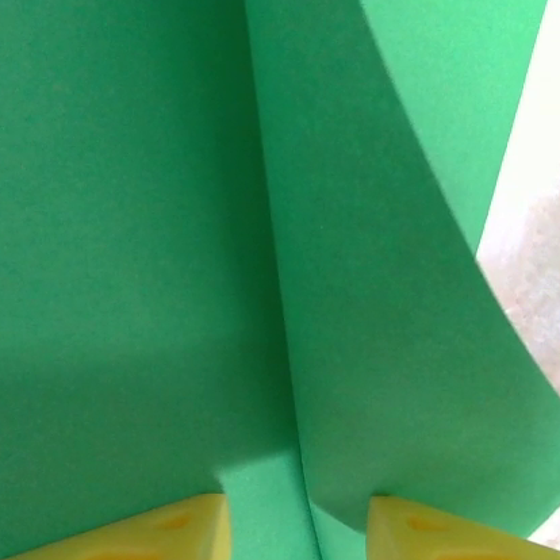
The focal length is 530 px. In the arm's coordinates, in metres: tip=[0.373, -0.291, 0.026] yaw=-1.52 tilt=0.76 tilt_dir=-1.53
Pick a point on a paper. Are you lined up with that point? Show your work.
Paper: at (137, 361)
Where the gripper would land if lowered straight down: (276, 502)
Gap right in the image ~ -0.021 m
Gap up in the image ~ 0.037 m
Image right, in the arm's axes = (cos(yaw), sin(yaw)) = (cos(-1.52), sin(-1.52)) = (0.051, -0.999)
Image up, in the arm's axes = (-sin(yaw), cos(yaw)) = (0.999, 0.051)
Move = gap right * image right + gap up * image up = -0.021 * (0.051, -0.999) + 0.037 * (0.999, 0.051) = (0.036, 0.023) m
Goal = tip + move = (0.373, -0.291) + (0.036, 0.023) = (0.409, -0.268) m
Length of the move = sqrt(0.036**2 + 0.023**2) = 0.043 m
Lined up (within 0.02 m)? 0.043 >= 0.02, so no
